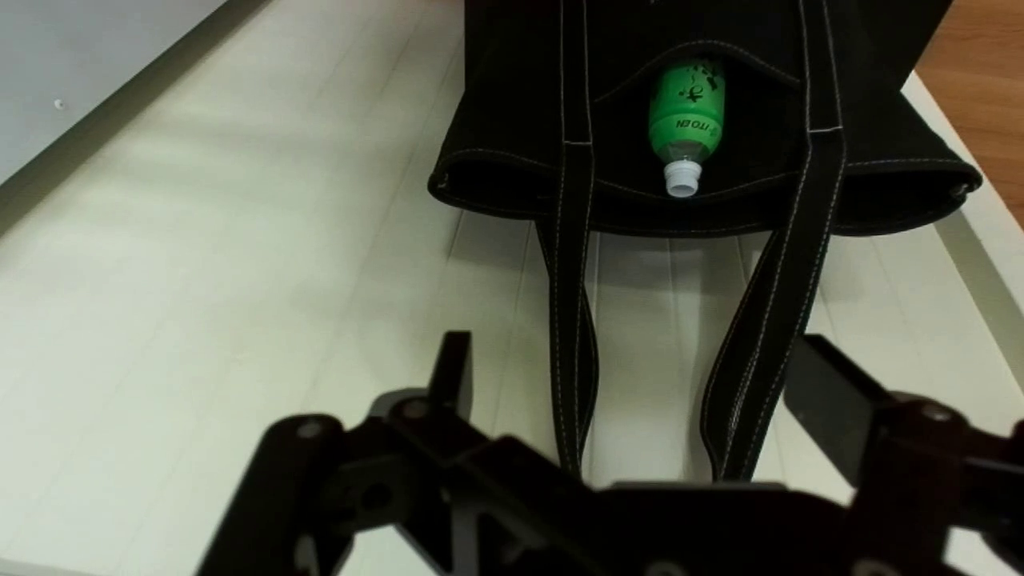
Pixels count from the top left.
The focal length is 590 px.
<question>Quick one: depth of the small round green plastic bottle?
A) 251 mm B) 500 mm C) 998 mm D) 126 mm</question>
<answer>B</answer>
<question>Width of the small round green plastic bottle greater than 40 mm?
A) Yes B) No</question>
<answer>A</answer>
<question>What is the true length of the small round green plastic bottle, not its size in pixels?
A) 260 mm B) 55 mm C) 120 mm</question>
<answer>C</answer>
